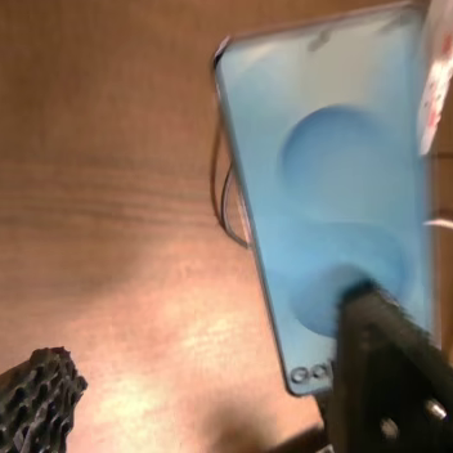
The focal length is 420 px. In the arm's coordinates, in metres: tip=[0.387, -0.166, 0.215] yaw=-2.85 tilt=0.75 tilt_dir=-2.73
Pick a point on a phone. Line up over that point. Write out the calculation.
Phone: pixel (321, 80)
Going straight down, the gripper lands at: (19, 174)
Gap right in the image ≈ 0.054 m
Gap up in the image ≈ 0.060 m
Image right, in the arm's axes = (cos(yaw), sin(yaw)) = (cos(-2.85), sin(-2.85)) = (-0.958, -0.287)
Image up, in the arm's axes = (-sin(yaw), cos(yaw)) = (0.287, -0.958)
Move = gap right * image right + gap up * image up = 0.054 * (-0.958, -0.287) + 0.060 * (0.287, -0.958) = (-0.035, -0.073) m
New position = tip + move = (0.387, -0.166) + (-0.035, -0.073) = (0.352, -0.239) m
Distance to move = sqrt((-0.035)^2 + (-0.073)^2) = 0.081 m
Lined up before moving (within 0.02 m)? 0.081 >= 0.02, so no
